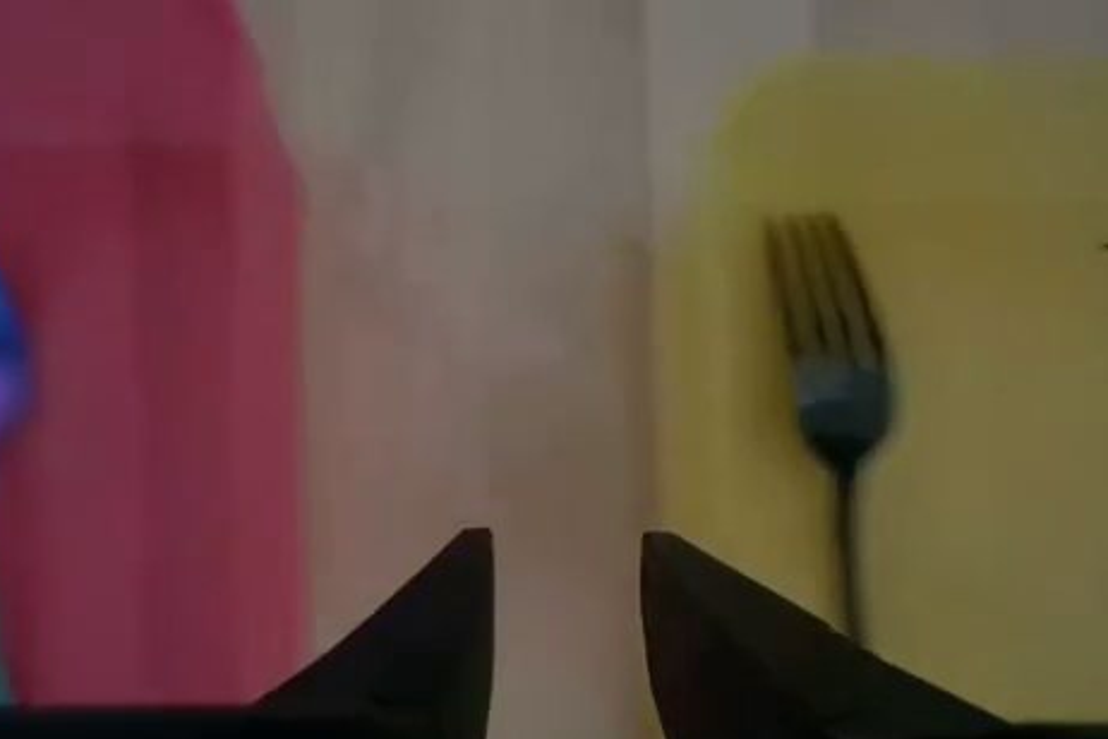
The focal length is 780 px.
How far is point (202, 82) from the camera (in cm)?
20.8
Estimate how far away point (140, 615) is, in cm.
20.9
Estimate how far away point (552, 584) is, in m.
0.215
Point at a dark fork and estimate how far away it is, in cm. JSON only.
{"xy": [840, 370], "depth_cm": 20.5}
